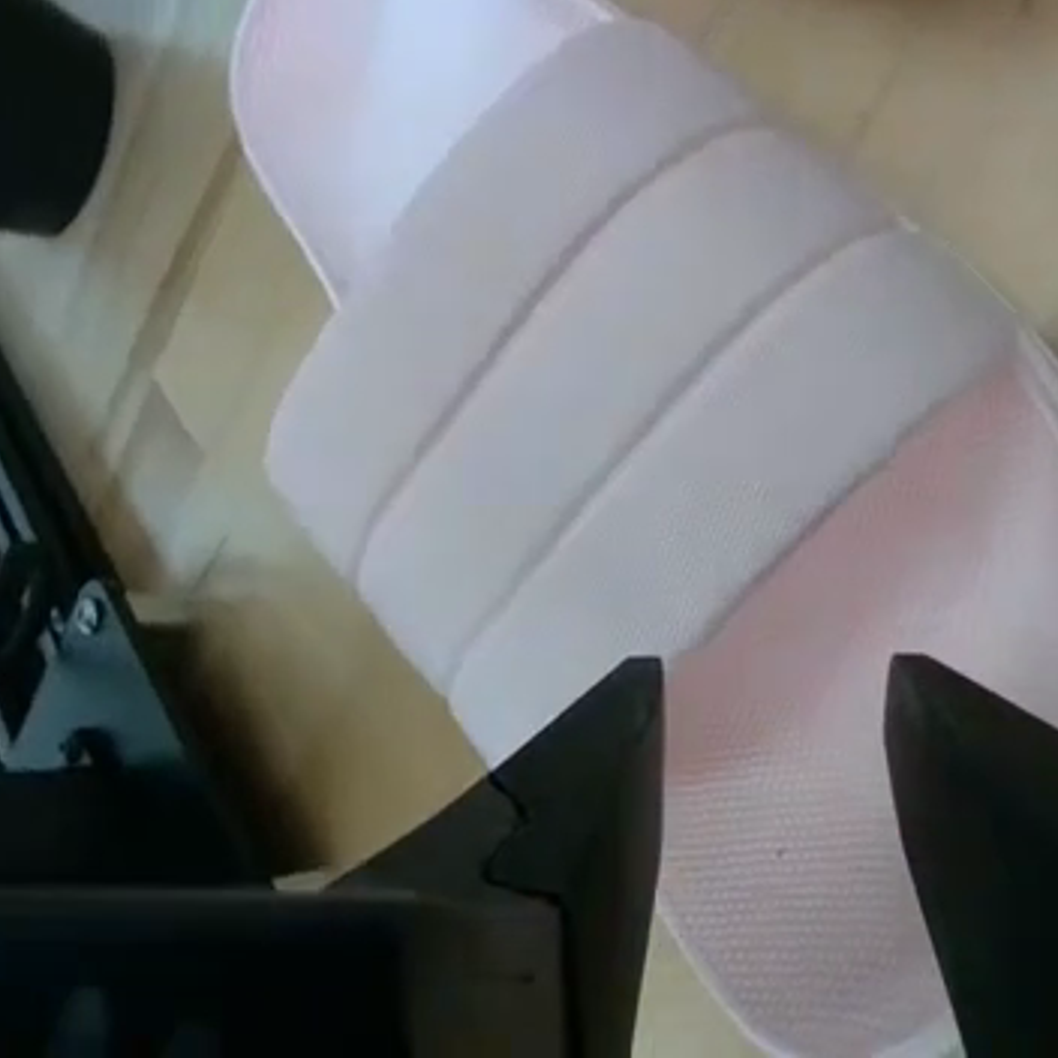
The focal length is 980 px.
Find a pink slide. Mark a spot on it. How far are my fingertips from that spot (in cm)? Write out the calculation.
Where the fingertips would meet: pixel (754, 696), depth ≈ 11.0 cm
Pink slide: pixel (686, 428), depth ≈ 13.2 cm
Forward = object depth − fingertip depth = 13.2 − 11.0 = 2.2 cm
Right of the fingertips ≈ -0.7 cm
Down from the fingertips ≈ -3.2 cm
Total distance = √(forward² + right² + down²) = √(2.2² + (-0.7)² + (-3.2)²) = 3.9 cm
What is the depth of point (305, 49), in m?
0.196
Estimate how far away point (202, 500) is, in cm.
25.6
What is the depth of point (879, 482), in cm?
12.7
